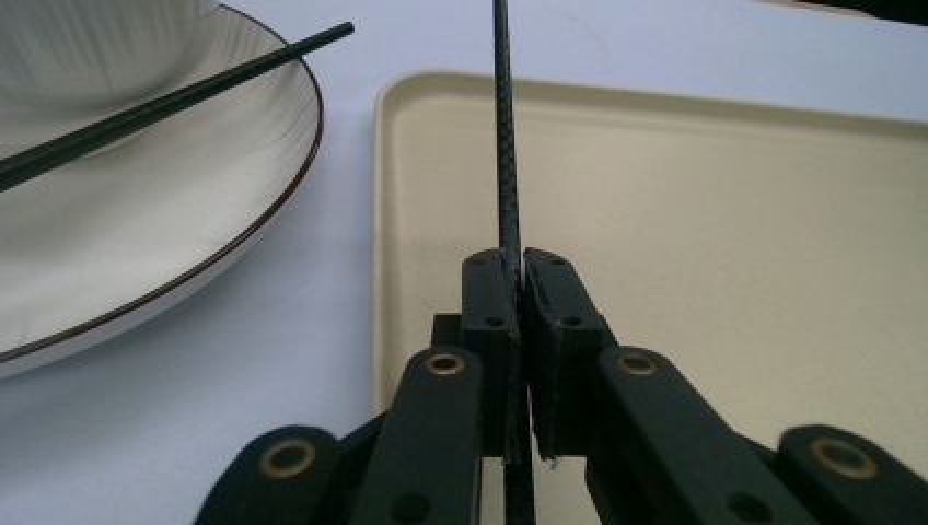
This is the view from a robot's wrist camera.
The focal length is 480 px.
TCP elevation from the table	3.3 centimeters
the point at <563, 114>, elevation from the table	0.0 centimeters
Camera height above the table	12.0 centimeters
